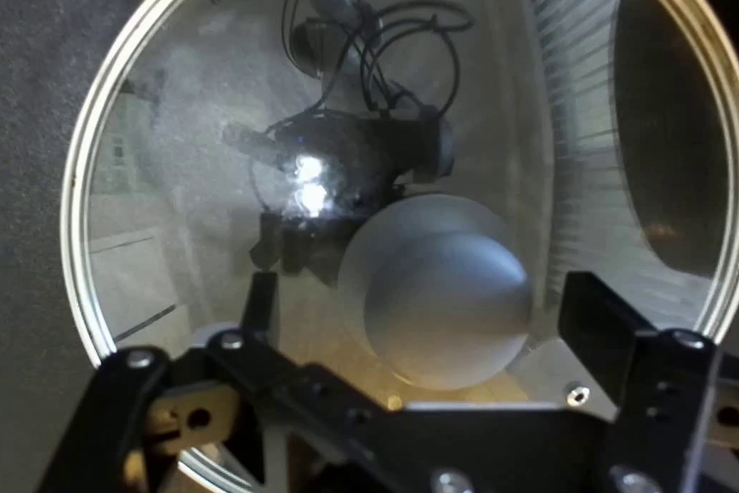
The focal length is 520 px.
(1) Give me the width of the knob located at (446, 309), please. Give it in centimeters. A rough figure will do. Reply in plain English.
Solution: The true width of the knob located at (446, 309) is 5 cm.
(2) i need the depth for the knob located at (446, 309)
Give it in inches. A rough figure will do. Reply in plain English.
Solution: From where the picture was taken, the knob located at (446, 309) is about 6 in away.
